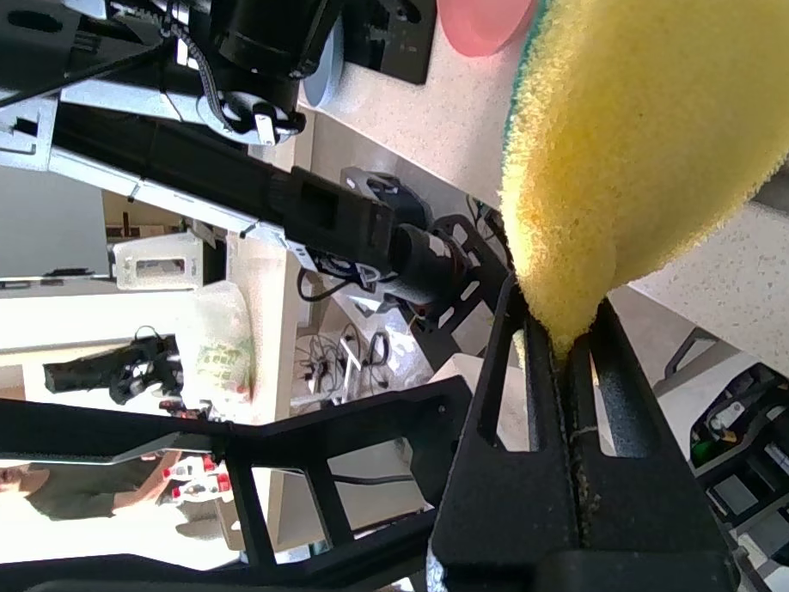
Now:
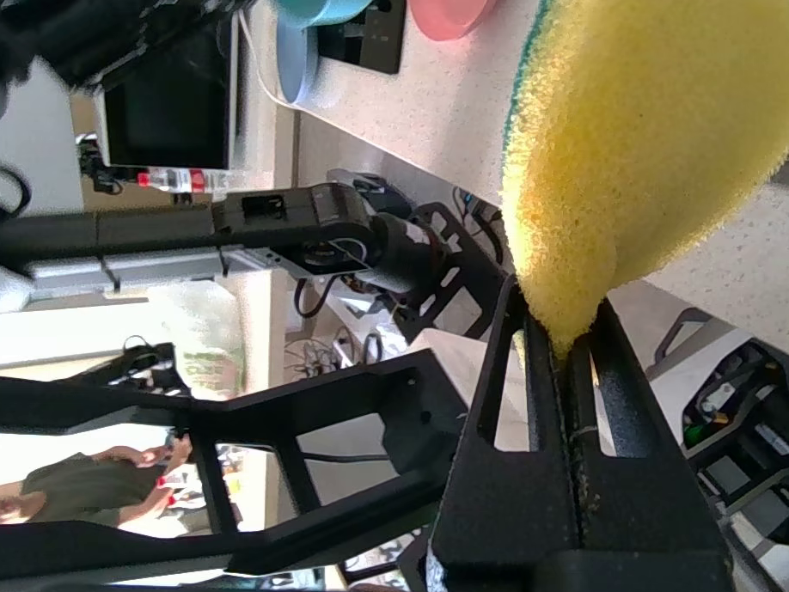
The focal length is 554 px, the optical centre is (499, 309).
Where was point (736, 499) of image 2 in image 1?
[743, 520]
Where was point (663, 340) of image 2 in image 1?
[674, 356]
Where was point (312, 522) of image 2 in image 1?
[348, 555]
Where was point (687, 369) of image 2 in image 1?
[697, 386]
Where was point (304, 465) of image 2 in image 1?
[334, 488]
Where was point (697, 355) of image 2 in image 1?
[708, 372]
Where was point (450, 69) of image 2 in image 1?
[479, 84]
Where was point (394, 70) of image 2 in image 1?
[420, 81]
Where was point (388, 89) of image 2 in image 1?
[413, 99]
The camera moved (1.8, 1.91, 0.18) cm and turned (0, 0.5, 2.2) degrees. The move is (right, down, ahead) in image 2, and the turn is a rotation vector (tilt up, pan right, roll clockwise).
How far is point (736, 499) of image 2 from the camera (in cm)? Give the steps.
Match in image 1: (743, 520)
Lens distortion: small
Without the rotation = (743, 520) rotated by (0, -0.5, -2.2) degrees = (745, 510)
Shift in y = 510 − 499 = 11 px
Pixels from centre = 510 − 309 = 201 px
Depth = (focal length × move down − pixels from centre × move ahead) / shift = (554 × 1.91 − 201 × 0.18) / 11 = (1058.14 − 36.18) / 11 = 1021.96 / 11 = 92.9 cm
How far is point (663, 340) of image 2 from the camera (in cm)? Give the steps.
Match in image 1: (674, 356)
Lens distortion: small
Without the rotation = (674, 356) rotated by (0, -0.5, -2.2) degrees = (670, 349)
Shift in y = 349 − 340 = 9 px, too small to triangulate
Depth by eye ≈ 123.4 cm
